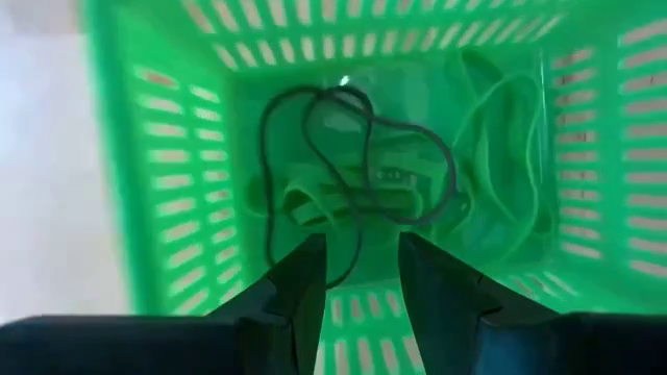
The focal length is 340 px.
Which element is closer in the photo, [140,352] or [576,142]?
[140,352]

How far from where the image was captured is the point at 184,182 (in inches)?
3.87

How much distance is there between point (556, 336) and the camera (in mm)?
42

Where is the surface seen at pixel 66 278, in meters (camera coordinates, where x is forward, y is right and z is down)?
(0.136, -0.109, 0.036)

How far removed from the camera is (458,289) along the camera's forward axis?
68mm

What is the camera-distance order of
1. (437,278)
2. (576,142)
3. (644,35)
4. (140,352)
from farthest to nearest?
1. (576,142)
2. (644,35)
3. (437,278)
4. (140,352)

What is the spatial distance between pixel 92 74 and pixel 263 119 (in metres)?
0.069

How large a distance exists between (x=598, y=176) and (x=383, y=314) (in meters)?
0.090

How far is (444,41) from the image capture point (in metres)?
0.117

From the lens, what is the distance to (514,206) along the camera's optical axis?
0.132 m

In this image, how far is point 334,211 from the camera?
0.427 feet

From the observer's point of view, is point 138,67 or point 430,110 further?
point 430,110

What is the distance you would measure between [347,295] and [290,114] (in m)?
0.074

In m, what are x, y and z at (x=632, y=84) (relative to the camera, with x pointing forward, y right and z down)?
(0.101, 0.089, -0.032)

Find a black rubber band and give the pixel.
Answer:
[369, 156]

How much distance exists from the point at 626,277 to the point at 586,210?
0.082 ft

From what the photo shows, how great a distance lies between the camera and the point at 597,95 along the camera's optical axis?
0.112 metres

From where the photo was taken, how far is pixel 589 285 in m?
0.118
